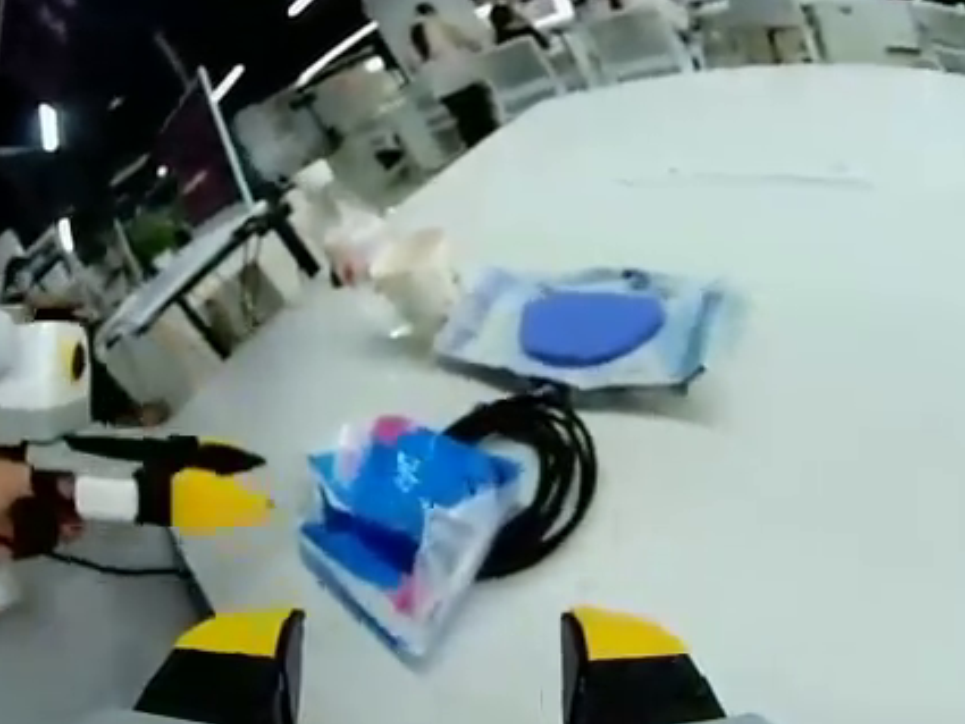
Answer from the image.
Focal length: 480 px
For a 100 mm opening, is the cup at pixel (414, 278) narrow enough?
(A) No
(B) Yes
B
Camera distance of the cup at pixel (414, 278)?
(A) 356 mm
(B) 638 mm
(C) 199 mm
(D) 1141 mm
A
